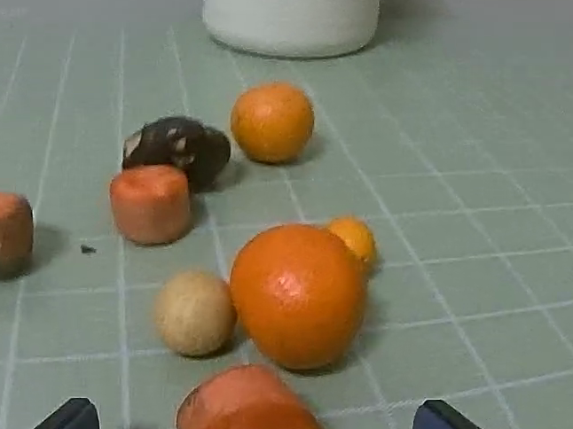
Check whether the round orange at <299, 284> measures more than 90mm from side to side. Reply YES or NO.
NO
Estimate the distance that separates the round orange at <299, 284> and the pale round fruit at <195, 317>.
33mm
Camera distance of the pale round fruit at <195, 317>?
188mm
